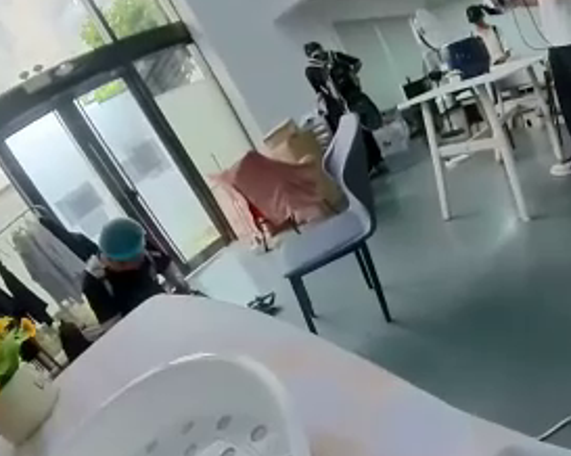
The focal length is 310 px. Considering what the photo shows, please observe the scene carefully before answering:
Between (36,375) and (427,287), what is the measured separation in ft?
4.643

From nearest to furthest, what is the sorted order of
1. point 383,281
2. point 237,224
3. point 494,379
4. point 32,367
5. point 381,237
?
point 32,367
point 494,379
point 383,281
point 381,237
point 237,224

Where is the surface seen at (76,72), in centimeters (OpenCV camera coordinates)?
(-216.2, -176.8, 308.7)

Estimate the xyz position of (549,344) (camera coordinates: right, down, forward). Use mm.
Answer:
(838, 310, 766)

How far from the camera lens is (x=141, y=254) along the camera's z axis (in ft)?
4.448

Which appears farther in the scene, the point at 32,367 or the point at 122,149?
the point at 122,149

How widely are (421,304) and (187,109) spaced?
3629 millimetres

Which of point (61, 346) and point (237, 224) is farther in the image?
point (237, 224)

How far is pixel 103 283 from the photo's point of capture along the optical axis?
1.375 meters

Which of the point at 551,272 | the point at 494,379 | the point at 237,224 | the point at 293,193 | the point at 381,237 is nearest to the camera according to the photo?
the point at 494,379

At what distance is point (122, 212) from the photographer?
3.292 metres

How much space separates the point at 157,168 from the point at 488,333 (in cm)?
357.6

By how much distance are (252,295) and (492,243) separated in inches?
61.23

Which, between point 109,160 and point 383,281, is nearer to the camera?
point 383,281

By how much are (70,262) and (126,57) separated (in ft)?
7.992

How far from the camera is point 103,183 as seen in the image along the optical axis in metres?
3.212

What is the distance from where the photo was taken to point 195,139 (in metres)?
3.920

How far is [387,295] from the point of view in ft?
4.687

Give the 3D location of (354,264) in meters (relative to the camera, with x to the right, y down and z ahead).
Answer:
(0.413, 0.209, 1.871)

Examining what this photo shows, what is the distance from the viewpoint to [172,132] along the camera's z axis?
3.724m

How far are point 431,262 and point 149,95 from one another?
11.600 ft

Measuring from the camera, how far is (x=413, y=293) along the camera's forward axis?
4.440 feet

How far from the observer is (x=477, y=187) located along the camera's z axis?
208.9 centimetres
